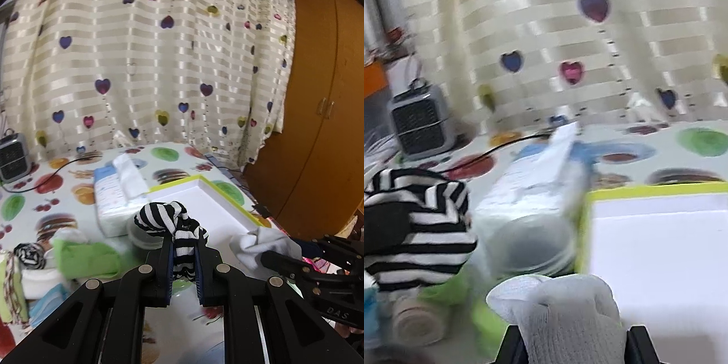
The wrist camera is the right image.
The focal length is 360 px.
In this image, the depth of the tray at <667, 253> is roughly 12.1 inches.
The range from the camera to the rolled grey sock at <575, 351> is 3.6 inches.
The vector from the spot at <563, 209> to the jar at <529, 240> has a length of 1.8 inches.
The distance between the lens and the jar at <529, 240> is 10.7 inches.
